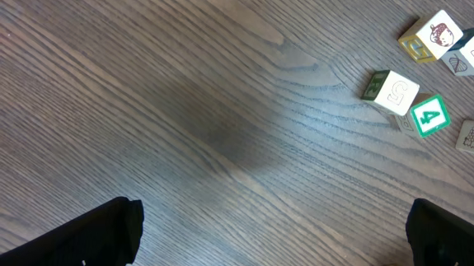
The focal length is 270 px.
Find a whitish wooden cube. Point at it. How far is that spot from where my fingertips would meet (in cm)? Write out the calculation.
Where the fingertips would meet: at (262, 213), depth ≈ 9.5 cm
Whitish wooden cube: at (391, 92), depth ≈ 22.6 cm
Forward = object depth − fingertip depth = 22.6 − 9.5 = 13.1 cm
Right of the fingertips ≈ 10.8 cm
Down from the fingertips ≈ -5.6 cm
Straight-line distance = √(forward² + right² + down²) = √(13.1² + 10.8² + (-5.6)²) = 17.9 cm
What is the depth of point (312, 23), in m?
0.25
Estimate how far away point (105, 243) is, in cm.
8.4
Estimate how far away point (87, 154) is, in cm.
24.6
